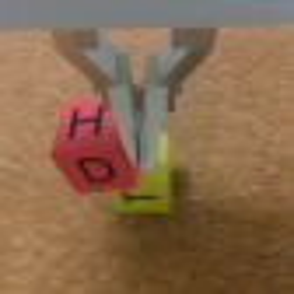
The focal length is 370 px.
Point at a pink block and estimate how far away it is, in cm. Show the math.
Location: (89, 152)
Opposite edges: (70, 104), (104, 189)
Apparent size = sqrt((104 - 70)**2 + (189 - 104)**2) = 92 px
Physical size ~ 4.6 cm
Distance = focal length * physical size / apparent size = 370 * 4.6 / 92 = 18.5 cm
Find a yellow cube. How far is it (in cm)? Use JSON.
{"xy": [152, 194], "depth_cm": 21.0}
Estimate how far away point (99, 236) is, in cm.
21.7
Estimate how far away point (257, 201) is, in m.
0.223
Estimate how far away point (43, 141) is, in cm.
26.8
